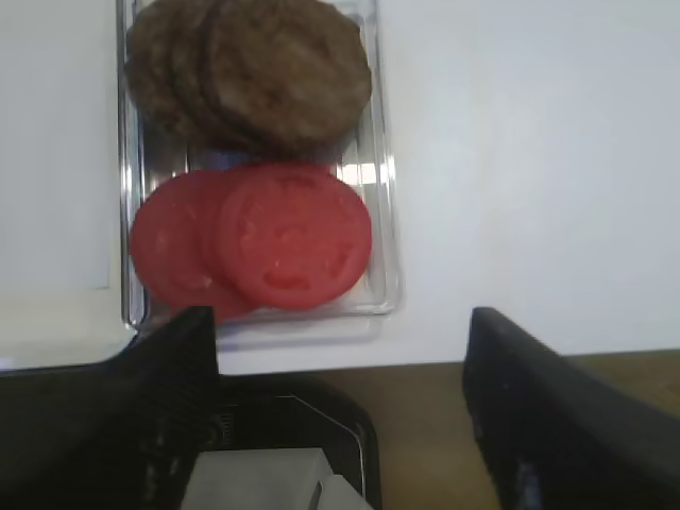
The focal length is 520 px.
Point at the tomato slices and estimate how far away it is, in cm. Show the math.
Pixel: (256, 239)
Edge pixels: (131, 253), (371, 229)
Apparent span = sqrt((371 - 131)^2 + (253 - 229)^2) = 241 px
True span ≈ 11.9 cm
Distance from the camera = focal length * true span / apparent span = 520 * 11.9 / 241 = 25.7 cm
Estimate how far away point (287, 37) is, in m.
0.263
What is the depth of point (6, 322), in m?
0.292
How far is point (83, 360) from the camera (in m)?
0.278
